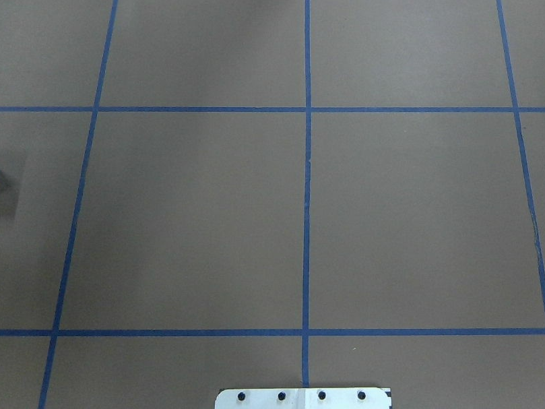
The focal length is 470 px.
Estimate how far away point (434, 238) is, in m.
0.82
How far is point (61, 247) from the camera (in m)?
0.80
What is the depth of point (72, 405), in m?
0.71
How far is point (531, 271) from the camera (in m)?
0.80
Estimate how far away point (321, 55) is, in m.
0.94
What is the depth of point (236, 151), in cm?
86.8
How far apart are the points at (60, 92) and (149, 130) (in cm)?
19.4
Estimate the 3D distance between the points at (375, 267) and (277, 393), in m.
0.25
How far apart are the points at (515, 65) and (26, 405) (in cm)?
102.9
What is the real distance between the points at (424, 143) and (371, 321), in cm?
33.6
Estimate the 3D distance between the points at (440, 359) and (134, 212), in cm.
56.8
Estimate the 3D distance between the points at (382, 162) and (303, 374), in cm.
38.2
